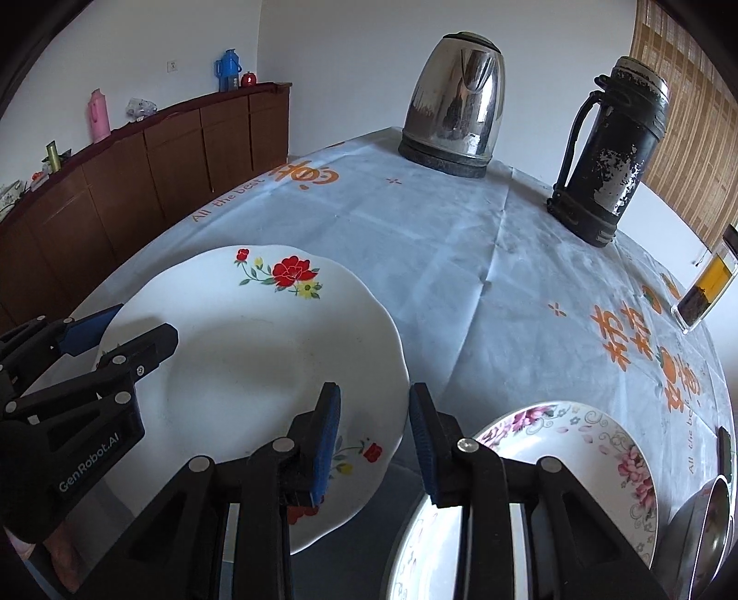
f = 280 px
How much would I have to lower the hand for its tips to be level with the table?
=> The tips are 2.4 centimeters up.
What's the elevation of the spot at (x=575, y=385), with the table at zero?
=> Its height is 0.0 centimeters.
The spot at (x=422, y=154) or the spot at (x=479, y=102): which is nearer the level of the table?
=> It's the spot at (x=422, y=154).
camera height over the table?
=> It's 14.6 centimeters up.
